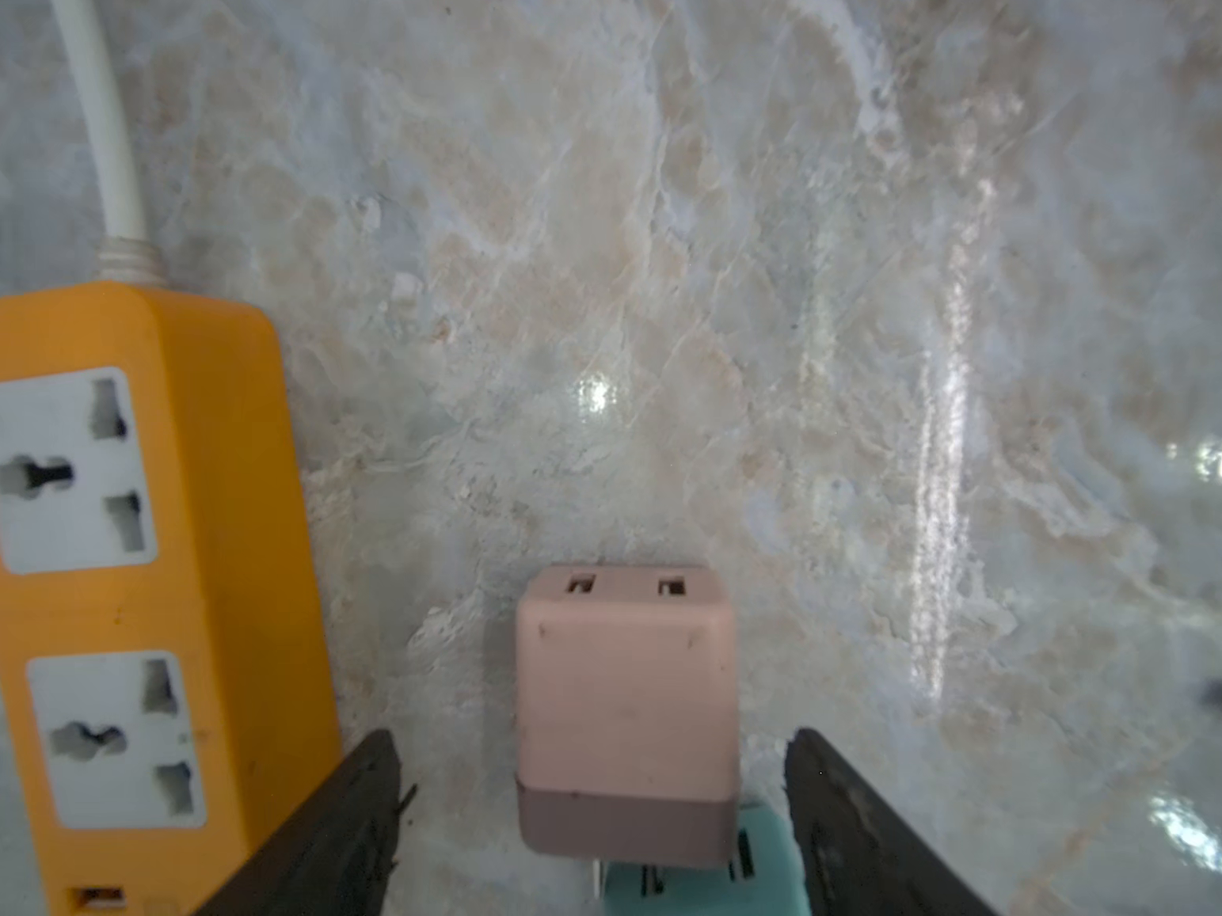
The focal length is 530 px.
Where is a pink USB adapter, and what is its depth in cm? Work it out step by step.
Position in the image: (627, 705)
Opposite edges: (515, 717), (738, 717)
Size in pixels = 738 - 515 = 223 px
Real size ≈ 4.0 cm
Depth = focal length * real size / size in pixels = 530 * 4.0 / 223 = 9.5 cm
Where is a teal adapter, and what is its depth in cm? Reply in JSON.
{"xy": [759, 838], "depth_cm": 11.2}
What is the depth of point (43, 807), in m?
0.107
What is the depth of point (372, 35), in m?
0.113
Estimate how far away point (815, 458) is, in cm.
11.0
